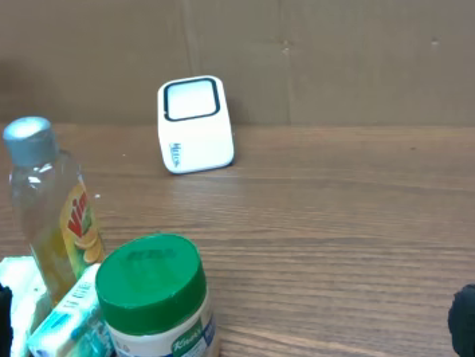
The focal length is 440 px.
**If this photo were printed on clear film and viewed from the back, would the yellow bottle seen at 53,208 be on the left or right of the jar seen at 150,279?
(A) right (B) left**
A

**Taking leftward in the camera view as positive, is the sideways position of the jar minus that of the gripper negative or positive?
(A) negative (B) positive**
B

**If you read the image row by row starting at the top edge, which of the jar or the yellow bottle seen at 53,208 comes up first?
(A) the yellow bottle (B) the jar**
A

